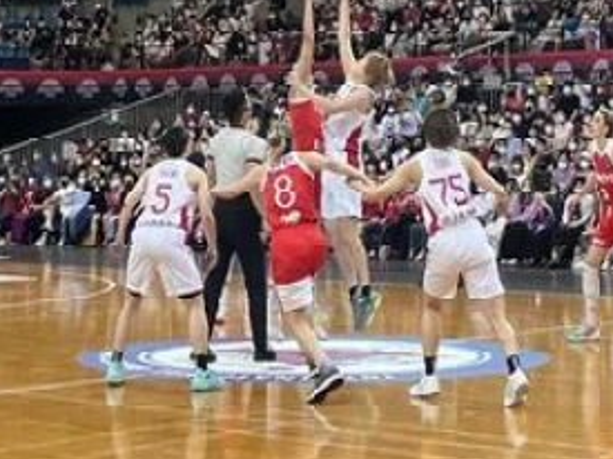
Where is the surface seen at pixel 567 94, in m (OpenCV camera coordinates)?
(4.41, -2.28, 26.25)

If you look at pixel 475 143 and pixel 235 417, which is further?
pixel 475 143

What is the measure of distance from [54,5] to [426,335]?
104 ft

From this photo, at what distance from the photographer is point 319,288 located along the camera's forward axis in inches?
769

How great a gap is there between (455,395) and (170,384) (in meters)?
2.01

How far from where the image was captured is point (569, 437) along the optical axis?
852cm

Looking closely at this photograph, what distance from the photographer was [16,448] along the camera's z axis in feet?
27.7

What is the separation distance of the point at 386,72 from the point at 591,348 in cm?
339

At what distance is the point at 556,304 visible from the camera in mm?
17161

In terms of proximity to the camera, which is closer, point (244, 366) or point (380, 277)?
point (244, 366)

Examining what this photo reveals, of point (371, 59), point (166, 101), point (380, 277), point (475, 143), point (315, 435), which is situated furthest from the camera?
point (166, 101)

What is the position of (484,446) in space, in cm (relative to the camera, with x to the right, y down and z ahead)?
(94, 115, 828)

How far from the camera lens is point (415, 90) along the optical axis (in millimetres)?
29512

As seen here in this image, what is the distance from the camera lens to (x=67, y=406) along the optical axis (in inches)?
390

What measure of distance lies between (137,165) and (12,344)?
62.0 ft

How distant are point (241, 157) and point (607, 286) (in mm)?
9613

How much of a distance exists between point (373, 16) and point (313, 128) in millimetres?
23720

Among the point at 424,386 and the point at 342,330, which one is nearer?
the point at 424,386

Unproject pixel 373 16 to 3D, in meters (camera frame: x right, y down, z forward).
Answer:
(1.45, -4.65, 34.11)

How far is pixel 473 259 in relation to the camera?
385 inches

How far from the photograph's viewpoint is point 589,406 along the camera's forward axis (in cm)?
963

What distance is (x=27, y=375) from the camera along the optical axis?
37.7 ft

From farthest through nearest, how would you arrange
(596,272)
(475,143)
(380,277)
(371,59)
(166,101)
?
1. (166,101)
2. (475,143)
3. (380,277)
4. (596,272)
5. (371,59)
